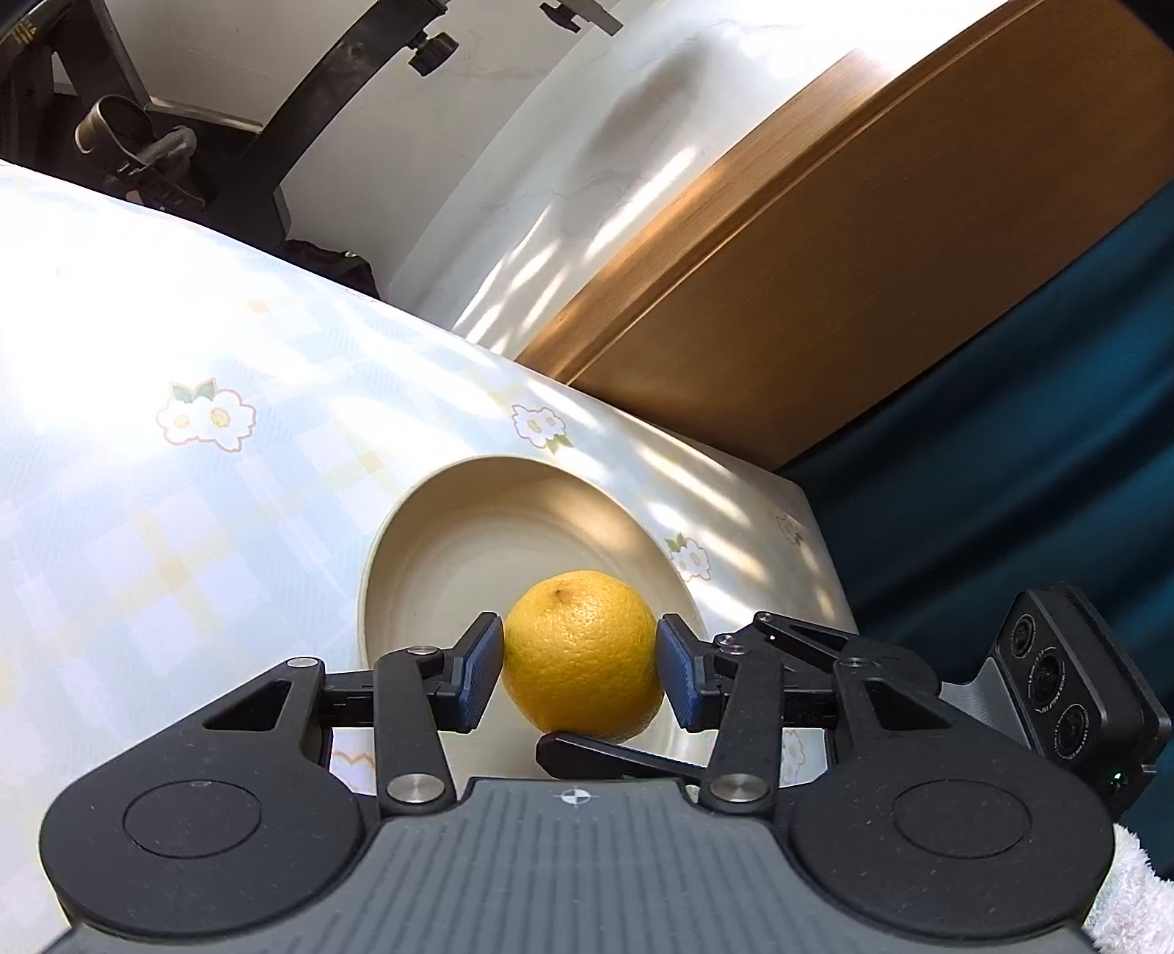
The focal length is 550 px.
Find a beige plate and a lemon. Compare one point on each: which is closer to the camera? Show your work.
Beige plate: at (486, 528), depth ≈ 25.3 cm
Lemon: at (580, 634), depth ≈ 14.9 cm
Depths: 14.9 < 25.3
Closer to the camera: lemon
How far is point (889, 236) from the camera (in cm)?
32.8
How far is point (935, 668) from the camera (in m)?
0.50
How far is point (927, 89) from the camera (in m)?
0.22
